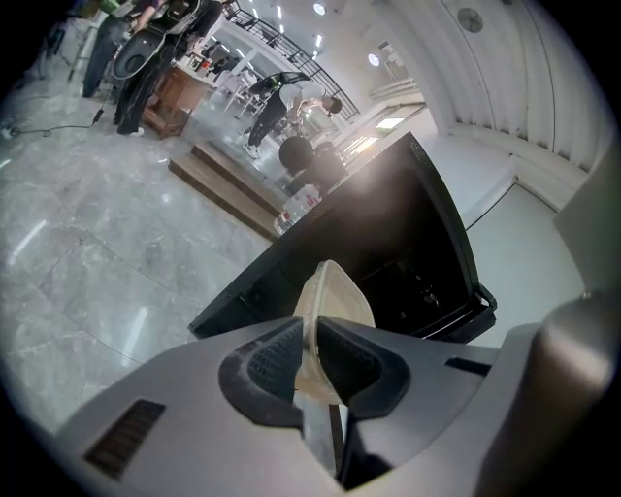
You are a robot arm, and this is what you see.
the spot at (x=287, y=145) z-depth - 1.84 metres.
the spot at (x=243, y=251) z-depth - 1.30 metres.
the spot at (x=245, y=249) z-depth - 1.33 metres.
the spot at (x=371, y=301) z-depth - 0.47 metres.
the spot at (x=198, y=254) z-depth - 0.94 metres.
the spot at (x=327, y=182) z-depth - 2.21 metres.
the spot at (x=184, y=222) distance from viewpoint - 0.95 metres.
